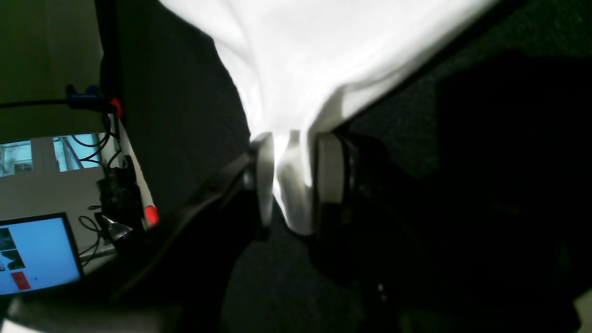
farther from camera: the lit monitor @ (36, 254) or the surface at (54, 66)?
lit monitor @ (36, 254)
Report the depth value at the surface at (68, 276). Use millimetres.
876
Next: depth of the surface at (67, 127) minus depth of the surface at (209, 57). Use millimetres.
483
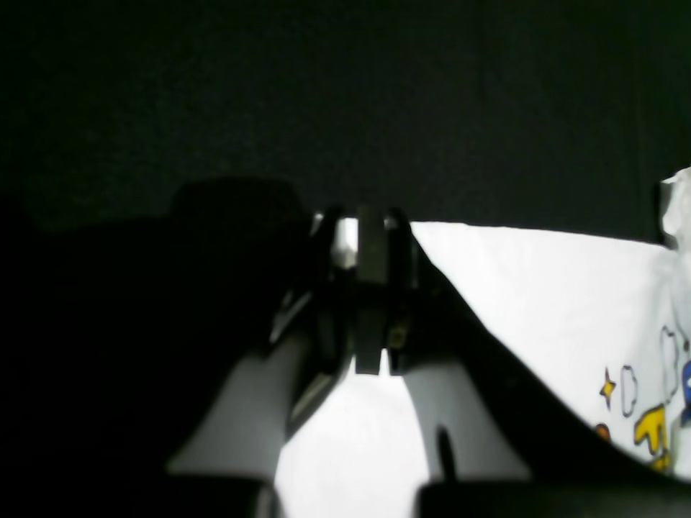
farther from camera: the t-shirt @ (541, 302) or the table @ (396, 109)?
t-shirt
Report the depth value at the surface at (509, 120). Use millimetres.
223
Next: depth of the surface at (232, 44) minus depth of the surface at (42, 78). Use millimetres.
30
